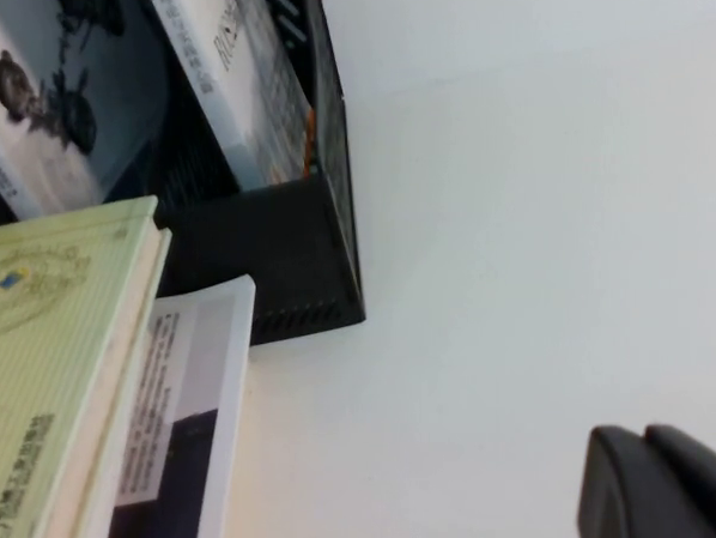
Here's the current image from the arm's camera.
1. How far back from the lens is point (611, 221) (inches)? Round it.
16in
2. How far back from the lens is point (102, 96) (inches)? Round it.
17in
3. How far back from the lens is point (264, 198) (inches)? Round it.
13in
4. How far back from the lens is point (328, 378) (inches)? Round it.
14in
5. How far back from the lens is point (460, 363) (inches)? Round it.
14in
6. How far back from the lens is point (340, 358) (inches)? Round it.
15in
